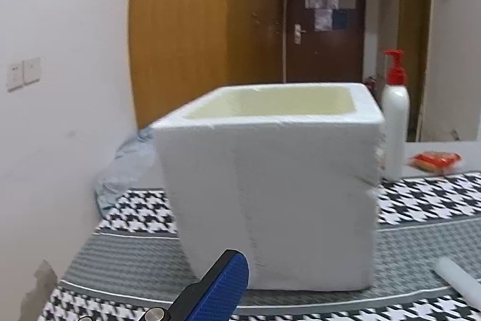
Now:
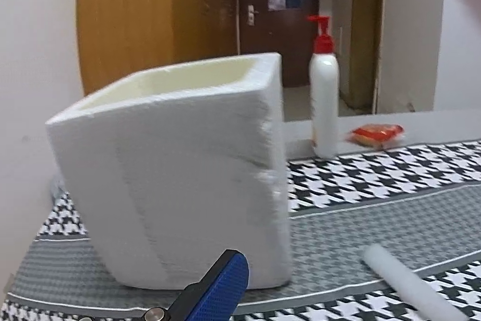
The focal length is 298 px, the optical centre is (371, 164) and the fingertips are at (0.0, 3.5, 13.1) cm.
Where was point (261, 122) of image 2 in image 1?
[377, 149]
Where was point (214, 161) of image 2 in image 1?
[331, 178]
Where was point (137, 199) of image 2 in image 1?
[246, 205]
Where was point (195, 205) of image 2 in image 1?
[305, 215]
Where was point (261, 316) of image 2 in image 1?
[346, 314]
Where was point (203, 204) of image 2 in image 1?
[312, 214]
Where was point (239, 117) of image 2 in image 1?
[360, 142]
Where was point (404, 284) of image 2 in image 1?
[469, 291]
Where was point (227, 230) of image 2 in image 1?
[328, 238]
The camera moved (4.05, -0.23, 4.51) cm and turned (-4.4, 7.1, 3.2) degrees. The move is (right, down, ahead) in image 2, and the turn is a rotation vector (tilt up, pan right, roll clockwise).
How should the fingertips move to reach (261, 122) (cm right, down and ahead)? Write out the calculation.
Match in image 1: (377, 149)
Lens distortion: too large to triangulate
Estimated depth ≈ 16.0 cm
Right of the camera ≈ -6.2 cm
Down from the camera ≈ -2.4 cm
From the fingertips = (right, down, depth) − fingertips = (-6.2, -2.4, 16.0) − (0.0, 3.5, 13.1) = (-6.2, -5.9, 2.9) cm
Between the fingers? no
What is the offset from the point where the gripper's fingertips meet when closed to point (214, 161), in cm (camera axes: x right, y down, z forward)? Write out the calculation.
Match in image 1: (331, 178)
Lens distortion: too large to triangulate
Estimated depth ≈ 15.9 cm
Right of the camera ≈ -9.3 cm
Down from the camera ≈ -0.1 cm
From the fingertips = (right, down, depth) − fingertips = (-9.3, -0.1, 15.9) − (0.0, 3.5, 13.1) = (-9.3, -3.6, 2.8) cm
Between the fingers? no
